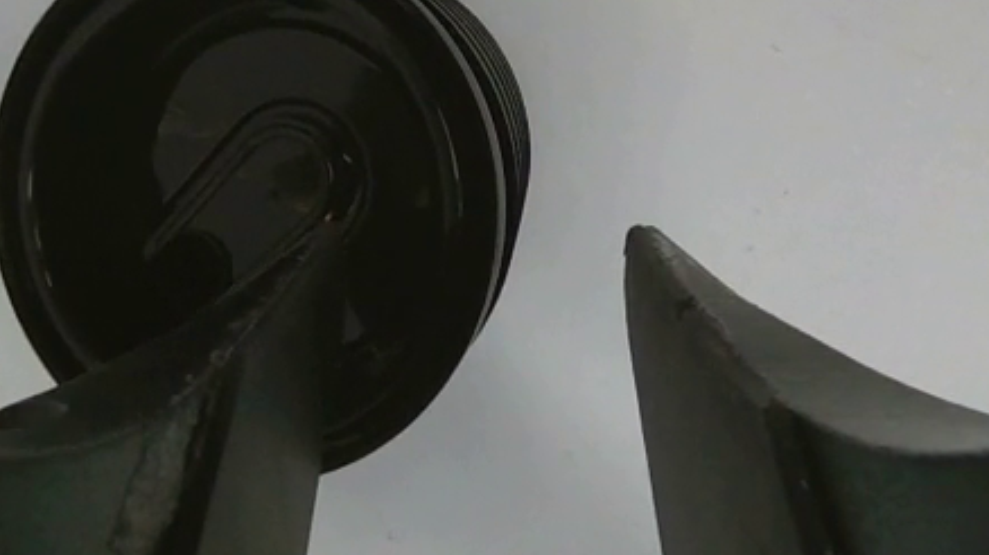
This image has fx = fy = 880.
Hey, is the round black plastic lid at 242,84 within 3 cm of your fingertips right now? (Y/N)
N.
